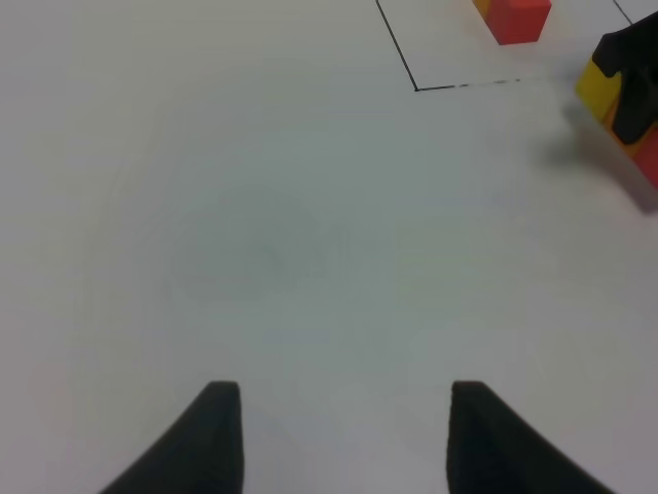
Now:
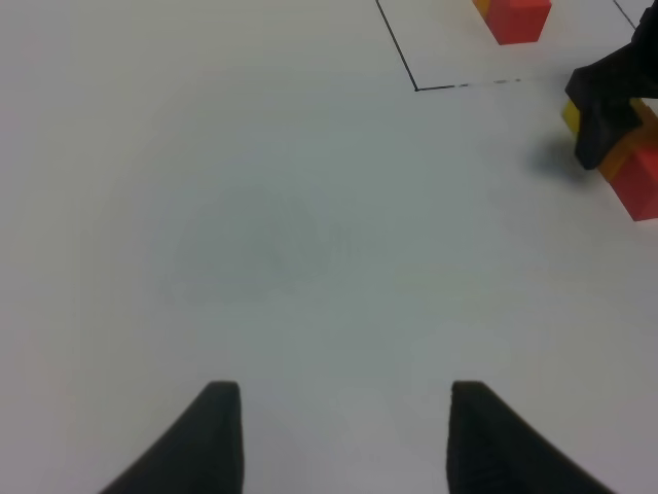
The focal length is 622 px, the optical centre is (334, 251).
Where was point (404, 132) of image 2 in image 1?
[405, 132]
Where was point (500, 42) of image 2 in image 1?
[500, 42]
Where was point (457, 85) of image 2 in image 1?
[457, 86]
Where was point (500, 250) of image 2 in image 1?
[502, 249]
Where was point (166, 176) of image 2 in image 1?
[165, 177]
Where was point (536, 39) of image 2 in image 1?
[536, 39]
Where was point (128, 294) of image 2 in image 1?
[126, 295]
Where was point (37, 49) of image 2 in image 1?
[36, 52]
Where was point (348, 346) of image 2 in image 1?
[349, 346]
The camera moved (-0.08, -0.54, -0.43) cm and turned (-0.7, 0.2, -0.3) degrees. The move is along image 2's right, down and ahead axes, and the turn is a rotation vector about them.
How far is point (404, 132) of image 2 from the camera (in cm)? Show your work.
Match in image 1: (405, 132)
Lens distortion: small
Without the rotation = (405, 132) rotated by (0.7, -0.2, 0.3) degrees = (404, 125)
Parallax in y = 125 - 132 = -7 px, too small to triangulate
Depth ≈ 50.7 cm
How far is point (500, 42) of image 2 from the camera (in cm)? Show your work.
Match in image 1: (500, 42)
Lens distortion: small
Without the rotation = (500, 42) rotated by (0.7, -0.2, 0.3) degrees = (499, 35)
Parallax in y = 35 - 42 = -7 px, too small to triangulate
Depth ≈ 59.5 cm
